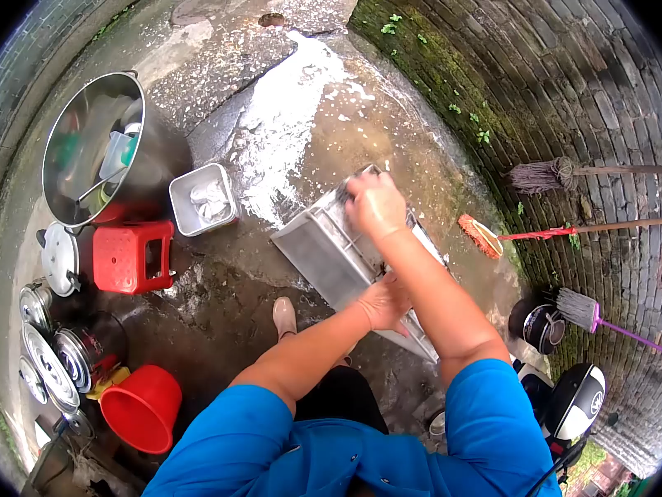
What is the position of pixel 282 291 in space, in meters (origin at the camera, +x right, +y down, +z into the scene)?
(-0.213, 0.187, 1.101)

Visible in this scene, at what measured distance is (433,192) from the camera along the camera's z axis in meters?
1.215

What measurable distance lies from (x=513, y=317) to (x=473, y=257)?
2.045 feet

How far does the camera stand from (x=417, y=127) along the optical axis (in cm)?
115.3

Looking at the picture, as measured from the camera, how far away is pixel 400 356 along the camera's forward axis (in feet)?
4.074

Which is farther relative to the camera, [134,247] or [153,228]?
[153,228]

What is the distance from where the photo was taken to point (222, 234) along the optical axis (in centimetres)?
102.4

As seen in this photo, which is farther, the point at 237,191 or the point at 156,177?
the point at 237,191

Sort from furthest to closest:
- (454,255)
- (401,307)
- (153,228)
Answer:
(454,255), (153,228), (401,307)

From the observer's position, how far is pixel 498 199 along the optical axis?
1.176m

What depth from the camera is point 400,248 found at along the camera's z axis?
1.171 ft

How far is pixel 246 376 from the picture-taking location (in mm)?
276

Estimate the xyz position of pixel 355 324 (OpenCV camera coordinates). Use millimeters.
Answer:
(41, 123, 404)

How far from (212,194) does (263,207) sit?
0.241 metres

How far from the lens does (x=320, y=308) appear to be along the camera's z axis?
1.141 metres

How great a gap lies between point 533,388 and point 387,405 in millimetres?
856

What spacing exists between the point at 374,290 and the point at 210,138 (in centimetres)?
99.9

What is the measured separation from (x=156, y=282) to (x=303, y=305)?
2.169ft

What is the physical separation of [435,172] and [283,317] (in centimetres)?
102.3

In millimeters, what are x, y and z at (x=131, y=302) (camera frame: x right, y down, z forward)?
(-992, 254, 957)

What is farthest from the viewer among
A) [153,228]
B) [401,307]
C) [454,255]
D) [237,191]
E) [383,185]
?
[454,255]

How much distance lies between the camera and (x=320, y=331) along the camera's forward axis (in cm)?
35.9

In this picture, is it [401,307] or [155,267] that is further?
[155,267]
